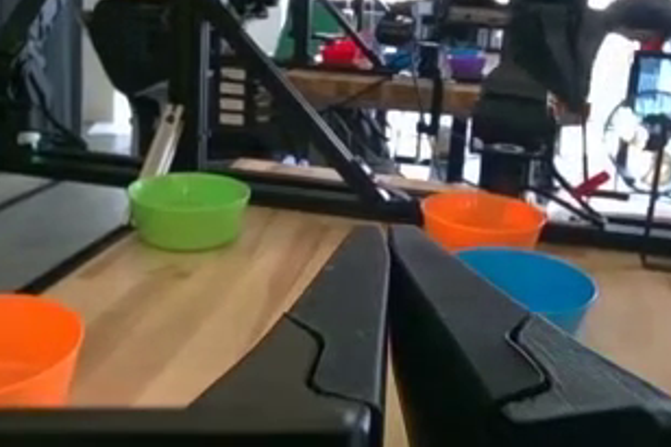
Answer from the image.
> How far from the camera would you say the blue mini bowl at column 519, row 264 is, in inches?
Approximately 22.2 inches.
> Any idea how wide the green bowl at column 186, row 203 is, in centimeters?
Looks like 10.6 centimeters.
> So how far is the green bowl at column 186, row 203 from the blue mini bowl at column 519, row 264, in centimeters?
Just about 34.5 centimeters.
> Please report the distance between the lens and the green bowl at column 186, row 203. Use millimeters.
That's 731 millimeters.
